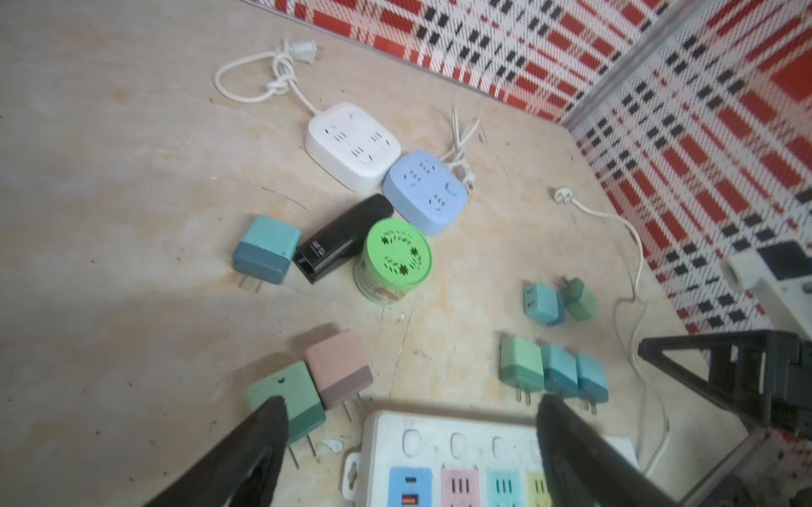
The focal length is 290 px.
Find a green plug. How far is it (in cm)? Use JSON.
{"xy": [285, 384], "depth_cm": 19.9}
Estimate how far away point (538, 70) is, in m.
0.692
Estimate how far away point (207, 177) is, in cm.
27.1
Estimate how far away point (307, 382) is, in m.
0.205
